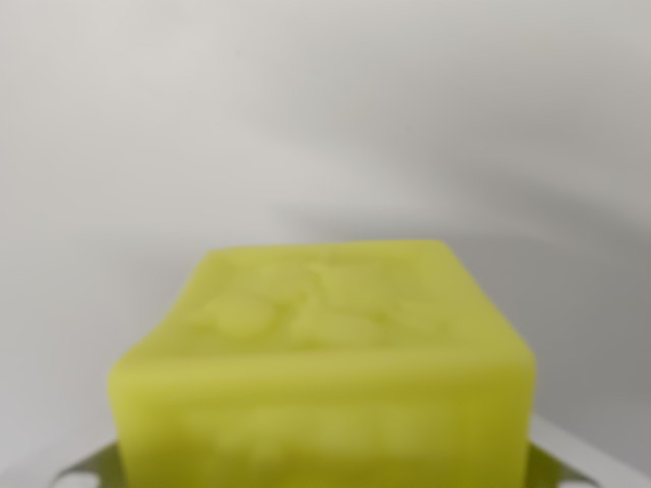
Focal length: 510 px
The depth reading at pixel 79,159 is 15.8 centimeters.
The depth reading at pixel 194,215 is 16.2 centimeters.
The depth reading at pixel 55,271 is 16.8 centimeters.
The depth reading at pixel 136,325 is 17.3 centimeters.
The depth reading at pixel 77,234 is 16.4 centimeters.
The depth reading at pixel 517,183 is 16.0 centimeters.
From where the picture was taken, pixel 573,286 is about 16.9 centimeters away.
